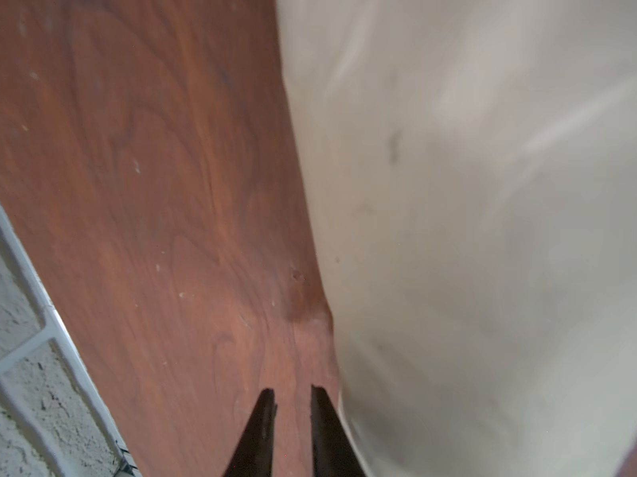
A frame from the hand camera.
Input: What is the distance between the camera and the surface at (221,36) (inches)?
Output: roughly 3.0 in
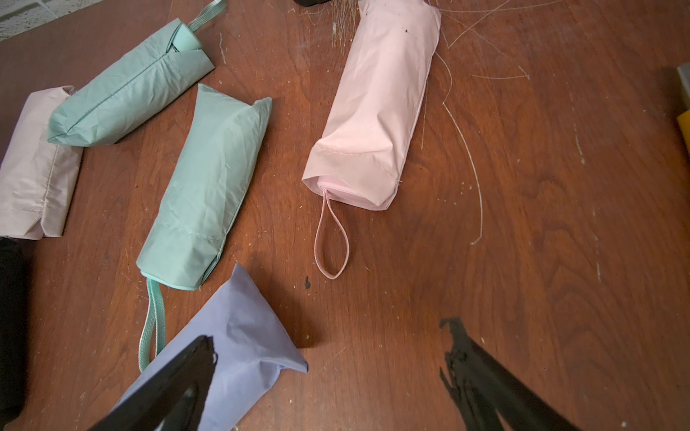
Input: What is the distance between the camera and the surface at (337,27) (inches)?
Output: roughly 10.0 in
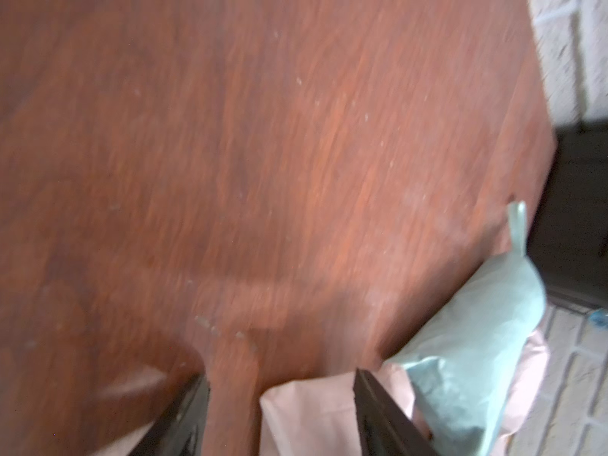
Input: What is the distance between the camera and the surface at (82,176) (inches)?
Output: roughly 2.4 in
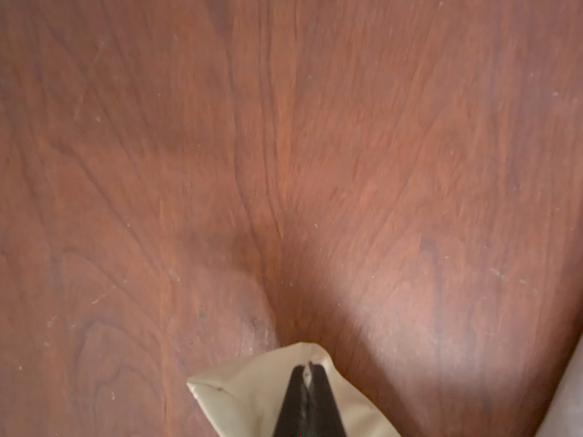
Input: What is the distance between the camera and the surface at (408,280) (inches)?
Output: roughly 6.2 in
